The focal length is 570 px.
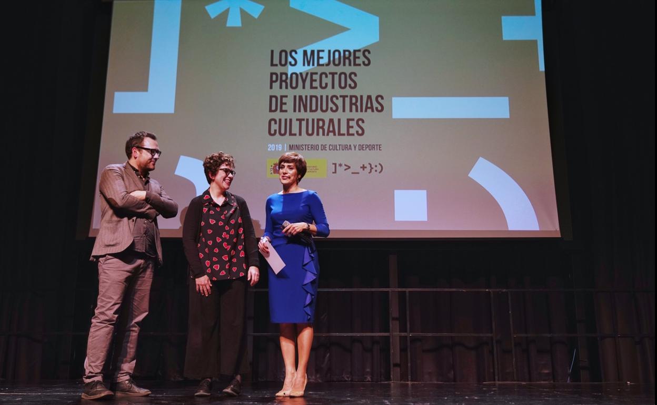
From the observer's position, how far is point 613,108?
13.4 feet

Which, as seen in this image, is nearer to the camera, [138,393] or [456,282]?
[138,393]

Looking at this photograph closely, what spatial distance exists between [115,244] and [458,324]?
246 cm

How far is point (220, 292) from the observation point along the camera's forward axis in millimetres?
2467

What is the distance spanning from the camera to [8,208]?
13.3 feet

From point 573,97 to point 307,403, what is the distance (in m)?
3.05

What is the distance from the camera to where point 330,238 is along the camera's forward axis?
12.0 feet

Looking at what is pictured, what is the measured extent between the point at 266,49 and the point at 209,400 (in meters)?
2.49

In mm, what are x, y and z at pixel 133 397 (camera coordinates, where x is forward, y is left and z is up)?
(2414, 825, -825)

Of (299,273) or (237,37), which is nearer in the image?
(299,273)

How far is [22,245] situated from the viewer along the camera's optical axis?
4.02 m

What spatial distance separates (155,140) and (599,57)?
3.23m

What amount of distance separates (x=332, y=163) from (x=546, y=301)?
1.79m

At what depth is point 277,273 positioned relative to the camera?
99.6 inches

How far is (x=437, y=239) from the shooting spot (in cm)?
364

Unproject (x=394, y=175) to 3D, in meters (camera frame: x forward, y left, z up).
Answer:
(3.72, -0.43, 0.17)

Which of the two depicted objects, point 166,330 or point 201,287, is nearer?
point 201,287

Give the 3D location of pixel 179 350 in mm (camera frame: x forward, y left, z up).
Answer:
(3943, 1027, -1024)

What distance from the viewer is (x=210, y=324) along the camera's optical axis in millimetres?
2422

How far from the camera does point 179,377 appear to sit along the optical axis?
387 cm

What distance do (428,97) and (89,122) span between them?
235 cm
